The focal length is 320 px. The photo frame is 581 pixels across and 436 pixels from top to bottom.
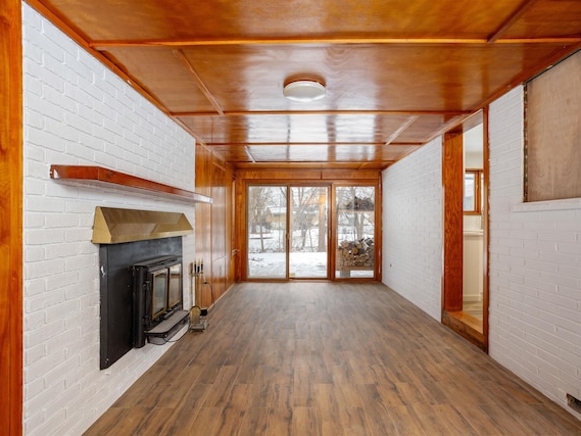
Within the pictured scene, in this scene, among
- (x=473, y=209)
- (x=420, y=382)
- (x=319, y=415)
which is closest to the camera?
(x=319, y=415)

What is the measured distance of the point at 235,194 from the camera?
252 inches

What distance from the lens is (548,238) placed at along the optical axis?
216cm

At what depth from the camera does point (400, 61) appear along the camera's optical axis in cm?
215

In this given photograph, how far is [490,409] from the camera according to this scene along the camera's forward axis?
206 cm

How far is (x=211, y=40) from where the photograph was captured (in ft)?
6.32

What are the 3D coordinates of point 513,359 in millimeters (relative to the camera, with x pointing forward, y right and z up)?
(2503, 1794, -1144)

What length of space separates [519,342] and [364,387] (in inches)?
50.3

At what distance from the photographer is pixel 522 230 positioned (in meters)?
2.42

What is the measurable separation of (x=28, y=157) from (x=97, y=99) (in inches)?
28.3

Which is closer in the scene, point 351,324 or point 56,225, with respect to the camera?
point 56,225

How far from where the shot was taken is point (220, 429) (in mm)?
1930

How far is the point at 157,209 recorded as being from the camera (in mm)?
2839

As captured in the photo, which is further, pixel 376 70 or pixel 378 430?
pixel 376 70

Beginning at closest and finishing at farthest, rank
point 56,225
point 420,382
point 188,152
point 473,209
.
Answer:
point 56,225
point 420,382
point 188,152
point 473,209

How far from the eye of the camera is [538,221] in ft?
7.39

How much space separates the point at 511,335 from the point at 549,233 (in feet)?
3.06

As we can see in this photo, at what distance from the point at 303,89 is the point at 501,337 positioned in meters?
2.63

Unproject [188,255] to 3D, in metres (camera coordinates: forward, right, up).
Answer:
(3.53, -1.13, -0.42)

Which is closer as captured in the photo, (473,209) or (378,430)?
(378,430)

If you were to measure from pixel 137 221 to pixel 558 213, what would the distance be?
2938mm

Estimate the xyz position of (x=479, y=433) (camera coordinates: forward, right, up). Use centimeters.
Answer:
(184, 111, -127)

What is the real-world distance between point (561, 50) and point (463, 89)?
676mm
